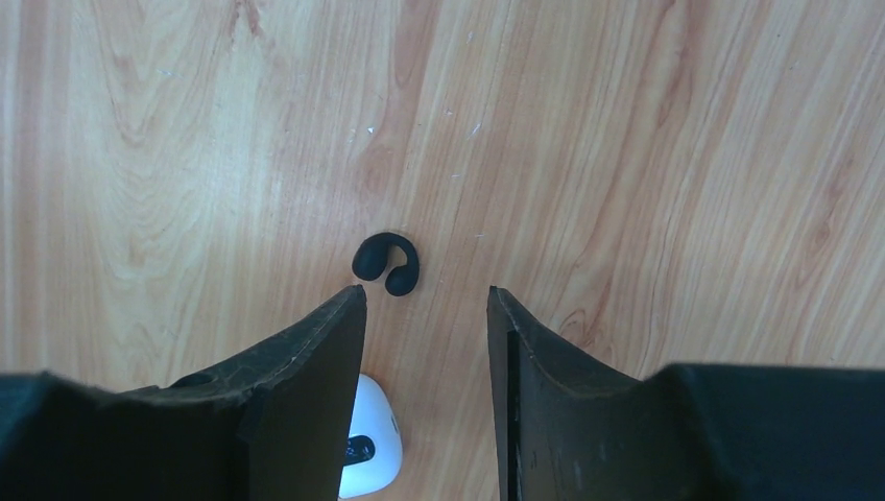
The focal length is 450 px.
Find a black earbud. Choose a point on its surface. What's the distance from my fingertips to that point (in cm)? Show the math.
Where the fingertips would meet: at (420, 302), depth ≈ 14.9 cm
Black earbud: at (369, 260), depth ≈ 18.0 cm
Ahead = object depth − fingertip depth = 18.0 − 14.9 = 3.1 cm
Right of the fingertips ≈ -2.1 cm
Down from the fingertips ≈ -1.3 cm
Straight-line distance = √(ahead² + right² + down²) = √(3.1² + (-2.1)² + (-1.3)²) = 4.0 cm
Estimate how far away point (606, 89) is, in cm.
16.8
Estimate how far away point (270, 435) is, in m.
0.074
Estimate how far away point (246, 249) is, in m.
0.186
